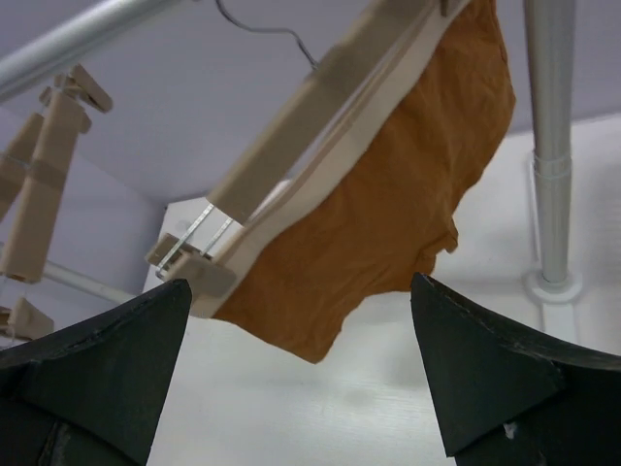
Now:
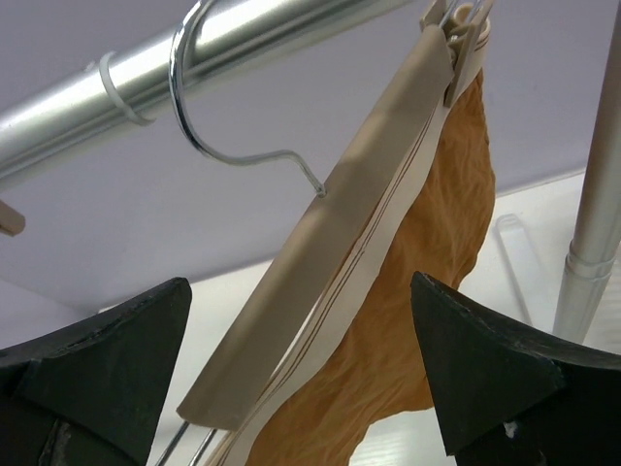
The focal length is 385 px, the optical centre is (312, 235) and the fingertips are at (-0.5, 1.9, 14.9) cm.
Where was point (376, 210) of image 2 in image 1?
[364, 93]
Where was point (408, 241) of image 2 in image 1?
[399, 131]
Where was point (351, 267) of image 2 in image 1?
[340, 134]
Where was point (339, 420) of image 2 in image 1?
[332, 273]
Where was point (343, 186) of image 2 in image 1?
[332, 65]
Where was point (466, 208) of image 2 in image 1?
[470, 119]
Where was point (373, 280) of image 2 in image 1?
[361, 152]
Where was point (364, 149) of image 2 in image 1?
[351, 38]
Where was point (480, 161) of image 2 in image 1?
[491, 77]
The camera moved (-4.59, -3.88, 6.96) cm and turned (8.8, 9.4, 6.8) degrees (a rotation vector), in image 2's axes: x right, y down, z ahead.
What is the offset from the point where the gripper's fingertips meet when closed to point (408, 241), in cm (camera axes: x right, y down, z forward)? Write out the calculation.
Same point in image 1: (399, 131)
Lens distortion: small
Corrected for the turn = (399, 131) rotated by (-8.8, -9.4, -6.8) degrees = (324, 188)
Shift in x = 324 − 408 = -84 px
Pixels from centre = 324 − 312 = 12 px
Depth = (focal length × move right − pixels from centre × move ahead) / shift = (385 × (-4.59) − 12 × 6.96) / (-84) = (-1767.15 − 83.52) / (-84) = -1850.67 / (-84) = 22.0 cm
Right of the camera = (x − centre x) × depth / focal length = (408 − 312) × 22.0 / 385 = 5.5 cm
Down from the camera = (y − centre y) × depth / focal length = (241 − 235) × 22.0 / 385 = 0.3 cm
Offset = (right, down, depth) − fingertips = (5.5, 0.3, 22.0) − (-0.5, 1.9, 14.9) = (6.0, -1.6, 7.1) cm
Between the fingers? no
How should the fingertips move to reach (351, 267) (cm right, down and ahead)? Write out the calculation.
Same point in image 1: (340, 134)
Lens distortion: small
Corrected for the turn = (340, 134) rotated by (-8.8, -9.4, -6.8) degrees = (268, 196)
Shift in x = 268 − 351 = -83 px
Pixels from centre = 268 − 312 = -44 px
Depth = (focal length × move right − pixels from centre × move ahead) / shift = (385 × (-4.59) − (-44) × 6.96) / (-83) = (-1767.15 − (-306.24)) / (-83) = -1460.91 / (-83) = 17.6 cm
Right of the camera = (x − centre x) × depth / focal length = (351 − 312) × 17.6 / 385 = 1.8 cm
Down from the camera = (y − centre y) × depth / focal length = (267 − 235) × 17.6 / 385 = 1.5 cm
Offset = (right, down, depth) − fingertips = (1.8, 1.5, 17.6) − (-0.5, 1.9, 14.9) = (2.3, -0.4, 2.7) cm
Between the fingers? no
